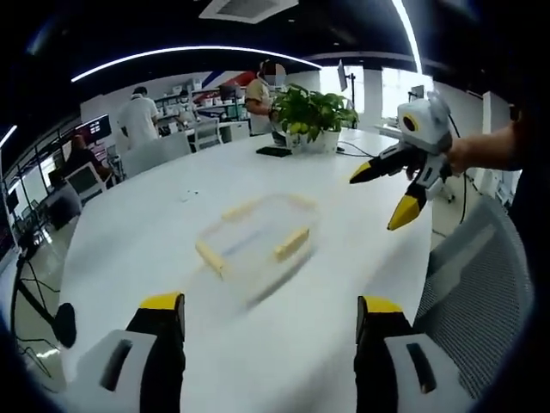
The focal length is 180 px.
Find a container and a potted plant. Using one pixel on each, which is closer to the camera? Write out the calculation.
Container: pixel (260, 244), depth ≈ 31.7 cm
Potted plant: pixel (310, 115), depth ≈ 69.7 cm
Compare the depths: 31.7 < 69.7
Closer to the camera: container
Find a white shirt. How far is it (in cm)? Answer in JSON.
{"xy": [136, 115], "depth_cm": 155.8}
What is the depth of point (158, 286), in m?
0.235
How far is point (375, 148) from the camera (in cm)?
93.3
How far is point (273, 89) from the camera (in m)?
1.508
